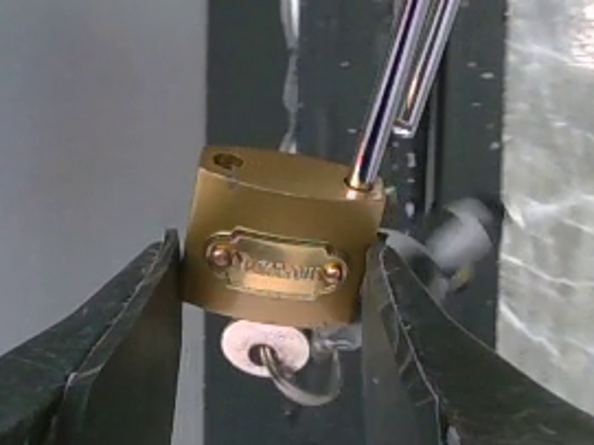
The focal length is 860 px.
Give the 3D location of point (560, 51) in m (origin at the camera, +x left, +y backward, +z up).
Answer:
(-0.108, -0.350, 0.071)

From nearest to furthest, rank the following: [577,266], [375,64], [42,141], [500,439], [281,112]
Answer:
[500,439] → [577,266] → [375,64] → [281,112] → [42,141]

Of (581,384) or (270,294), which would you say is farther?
(581,384)

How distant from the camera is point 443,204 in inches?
15.05

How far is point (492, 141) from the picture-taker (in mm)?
369

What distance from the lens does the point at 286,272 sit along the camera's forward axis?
13.9 centimetres

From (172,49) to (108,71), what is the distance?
48 mm

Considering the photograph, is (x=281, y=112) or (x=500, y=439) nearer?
(x=500, y=439)

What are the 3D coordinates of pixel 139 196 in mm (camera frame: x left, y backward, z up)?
(86, -472, 15)

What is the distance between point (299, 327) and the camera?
146 mm

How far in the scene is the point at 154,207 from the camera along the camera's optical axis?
466mm

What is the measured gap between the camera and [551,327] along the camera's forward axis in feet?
1.179

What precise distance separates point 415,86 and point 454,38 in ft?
0.852

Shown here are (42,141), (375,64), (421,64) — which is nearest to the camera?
(421,64)

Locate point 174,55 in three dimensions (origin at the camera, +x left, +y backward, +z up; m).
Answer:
(0.065, -0.453, 0.089)

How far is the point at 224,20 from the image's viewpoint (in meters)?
0.434

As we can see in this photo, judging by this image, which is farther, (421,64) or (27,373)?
(421,64)

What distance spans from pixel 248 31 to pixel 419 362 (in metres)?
0.353

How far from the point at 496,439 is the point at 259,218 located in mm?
69

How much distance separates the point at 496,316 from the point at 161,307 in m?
0.269

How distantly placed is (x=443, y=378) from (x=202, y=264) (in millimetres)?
59

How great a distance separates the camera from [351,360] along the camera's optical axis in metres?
0.406

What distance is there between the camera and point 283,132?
0.418 metres
